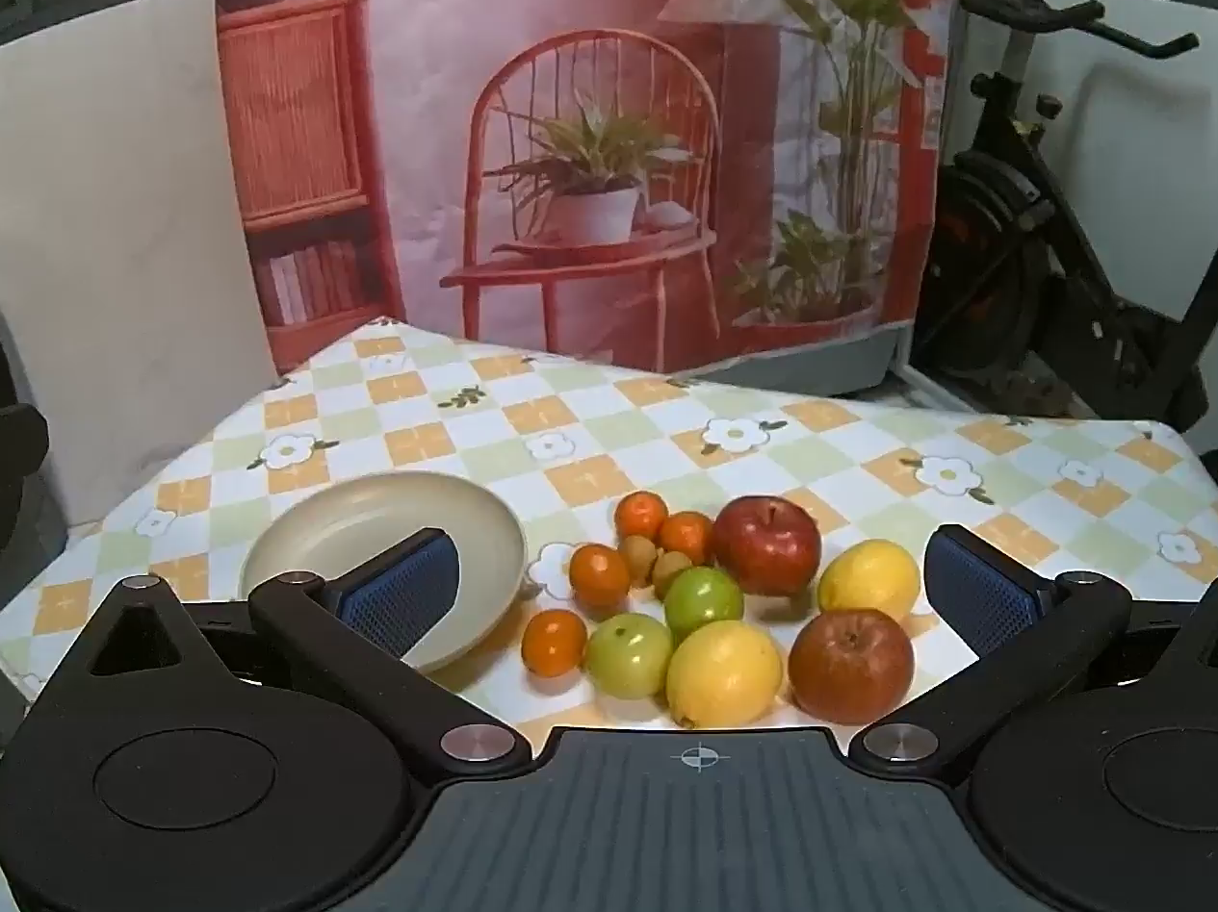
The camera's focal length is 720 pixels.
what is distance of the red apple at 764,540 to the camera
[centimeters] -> 41.6
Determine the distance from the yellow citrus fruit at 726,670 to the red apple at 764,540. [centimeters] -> 9.7
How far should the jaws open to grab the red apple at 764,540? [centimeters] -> 6.7
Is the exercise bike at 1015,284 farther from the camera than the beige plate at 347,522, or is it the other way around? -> exercise bike
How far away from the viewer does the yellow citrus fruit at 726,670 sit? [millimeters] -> 336
